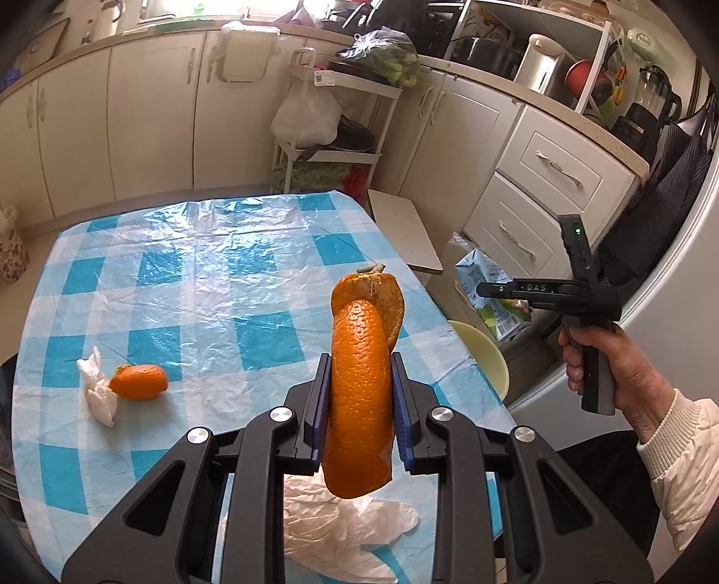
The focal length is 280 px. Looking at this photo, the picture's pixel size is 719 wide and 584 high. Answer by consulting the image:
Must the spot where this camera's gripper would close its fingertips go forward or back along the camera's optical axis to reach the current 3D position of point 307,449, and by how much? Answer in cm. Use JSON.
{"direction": "back", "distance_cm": 6.3}

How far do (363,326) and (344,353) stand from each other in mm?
15

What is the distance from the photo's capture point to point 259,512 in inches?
1.62

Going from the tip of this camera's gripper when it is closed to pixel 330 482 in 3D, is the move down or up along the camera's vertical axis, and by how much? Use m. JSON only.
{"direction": "down", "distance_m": 0.040}

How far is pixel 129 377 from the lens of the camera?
0.14 metres

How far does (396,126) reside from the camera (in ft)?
3.01

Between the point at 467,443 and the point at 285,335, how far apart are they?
204mm

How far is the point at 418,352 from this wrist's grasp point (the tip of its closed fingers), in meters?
0.15

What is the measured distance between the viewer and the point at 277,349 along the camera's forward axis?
231 mm

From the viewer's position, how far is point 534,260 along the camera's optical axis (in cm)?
58.6

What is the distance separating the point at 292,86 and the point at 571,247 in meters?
0.89

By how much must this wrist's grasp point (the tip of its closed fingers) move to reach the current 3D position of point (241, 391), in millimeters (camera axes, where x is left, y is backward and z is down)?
(91, -64, 44)

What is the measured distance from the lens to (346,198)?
0.43 m

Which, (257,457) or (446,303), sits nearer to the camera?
(257,457)

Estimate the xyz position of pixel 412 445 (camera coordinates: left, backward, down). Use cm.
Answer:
(-1.5, -6.7, 4.3)

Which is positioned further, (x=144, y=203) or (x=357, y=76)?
(x=144, y=203)

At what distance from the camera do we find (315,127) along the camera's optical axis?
74.2cm

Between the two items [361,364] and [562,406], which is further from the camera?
[562,406]

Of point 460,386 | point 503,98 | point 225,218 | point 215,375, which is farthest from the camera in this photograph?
point 503,98

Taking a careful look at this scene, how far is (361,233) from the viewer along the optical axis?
38.0cm

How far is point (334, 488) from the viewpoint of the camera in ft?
0.29

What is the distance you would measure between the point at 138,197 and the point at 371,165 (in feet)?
3.20

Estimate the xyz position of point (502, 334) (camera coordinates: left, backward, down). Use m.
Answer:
(-0.170, -0.290, 0.050)

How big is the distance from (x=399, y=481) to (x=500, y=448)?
5.85 inches

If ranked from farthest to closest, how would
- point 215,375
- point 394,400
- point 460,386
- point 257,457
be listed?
point 460,386 → point 215,375 → point 394,400 → point 257,457

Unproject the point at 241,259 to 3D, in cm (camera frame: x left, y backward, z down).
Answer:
(13.0, -28.9, -3.7)

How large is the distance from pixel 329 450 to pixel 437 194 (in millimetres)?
880
